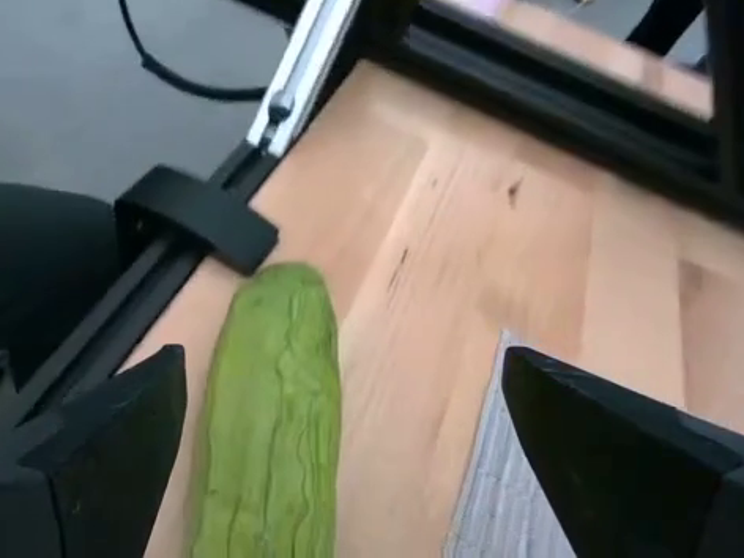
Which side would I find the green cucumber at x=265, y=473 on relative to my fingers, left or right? Left
